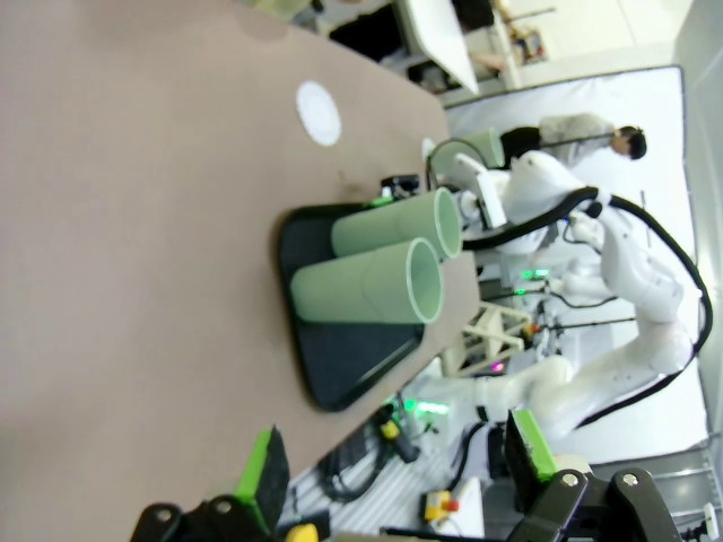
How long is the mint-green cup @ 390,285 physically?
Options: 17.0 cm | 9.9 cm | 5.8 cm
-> 17.0 cm
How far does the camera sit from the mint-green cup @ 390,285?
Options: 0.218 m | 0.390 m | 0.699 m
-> 0.390 m
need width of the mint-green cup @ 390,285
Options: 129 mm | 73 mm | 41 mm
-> 73 mm
